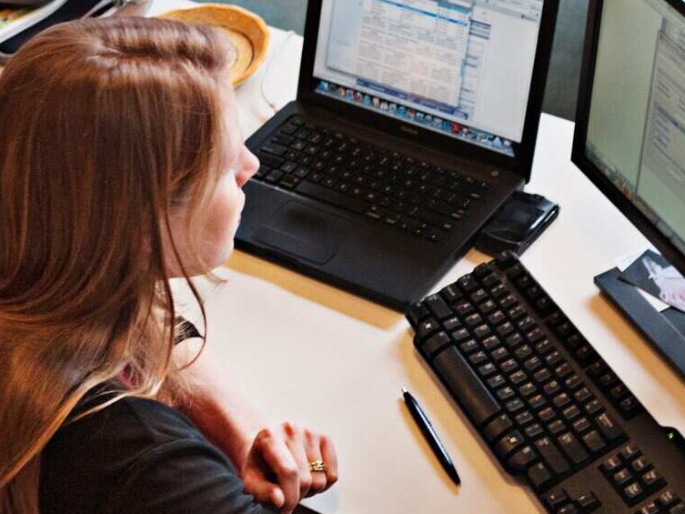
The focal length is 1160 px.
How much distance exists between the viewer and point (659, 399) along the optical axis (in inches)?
48.7

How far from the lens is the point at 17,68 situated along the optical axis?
987mm

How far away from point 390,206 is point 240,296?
224 mm

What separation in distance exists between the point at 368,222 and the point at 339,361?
217mm

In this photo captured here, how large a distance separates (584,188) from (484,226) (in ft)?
0.57

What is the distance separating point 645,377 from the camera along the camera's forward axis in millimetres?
1263

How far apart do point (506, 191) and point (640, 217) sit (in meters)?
0.19

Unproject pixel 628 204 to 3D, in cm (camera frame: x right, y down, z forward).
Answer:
(33, -6, 135)

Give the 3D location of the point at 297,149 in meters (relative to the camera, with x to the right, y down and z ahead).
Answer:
(-0.06, -0.14, 1.54)

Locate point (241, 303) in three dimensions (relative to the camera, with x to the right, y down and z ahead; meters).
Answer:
(-0.12, 0.05, 1.37)

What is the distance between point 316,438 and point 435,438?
0.41 feet

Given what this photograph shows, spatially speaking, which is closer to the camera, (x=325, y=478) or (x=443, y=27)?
(x=325, y=478)

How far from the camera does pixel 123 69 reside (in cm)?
97

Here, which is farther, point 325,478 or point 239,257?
point 239,257

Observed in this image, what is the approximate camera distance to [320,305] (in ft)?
4.50

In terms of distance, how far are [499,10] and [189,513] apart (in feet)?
2.35

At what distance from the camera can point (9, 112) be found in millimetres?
974

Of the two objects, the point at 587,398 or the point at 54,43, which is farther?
the point at 587,398

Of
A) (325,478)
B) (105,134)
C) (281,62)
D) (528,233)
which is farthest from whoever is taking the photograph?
(281,62)

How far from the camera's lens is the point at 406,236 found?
4.67 ft

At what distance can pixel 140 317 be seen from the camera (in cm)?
104

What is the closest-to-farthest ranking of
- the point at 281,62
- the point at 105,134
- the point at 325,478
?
the point at 105,134 < the point at 325,478 < the point at 281,62

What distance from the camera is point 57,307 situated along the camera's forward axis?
3.26ft
